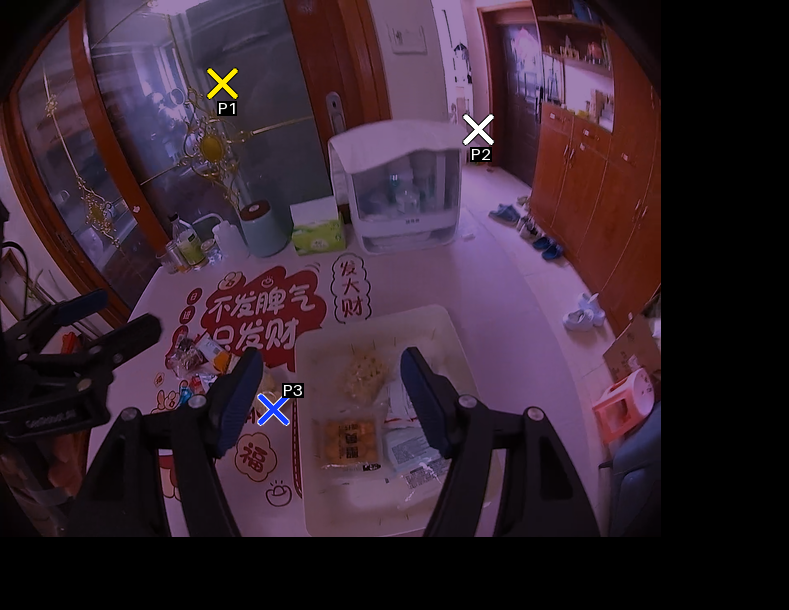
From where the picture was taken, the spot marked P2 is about two hundred twenty-four centimetres away.
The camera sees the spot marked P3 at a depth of thirty-seven centimetres.
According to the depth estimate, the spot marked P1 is forty-four centimetres from the camera.
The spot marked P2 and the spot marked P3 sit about three hundred thirty-seven centimetres from each other.
